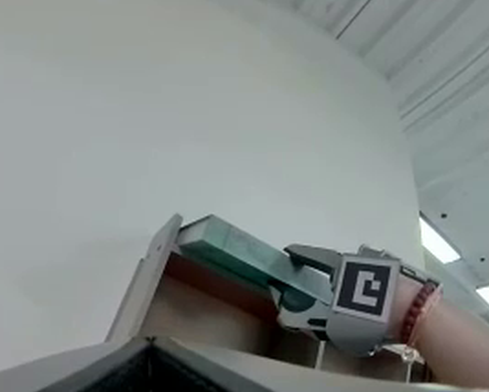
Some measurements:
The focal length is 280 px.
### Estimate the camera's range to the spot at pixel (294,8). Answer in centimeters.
148.1 centimeters

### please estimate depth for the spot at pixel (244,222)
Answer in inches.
24.8 inches

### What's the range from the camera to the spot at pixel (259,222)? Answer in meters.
0.652 meters

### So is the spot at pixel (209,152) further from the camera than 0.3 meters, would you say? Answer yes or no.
yes

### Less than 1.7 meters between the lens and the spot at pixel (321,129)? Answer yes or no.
yes

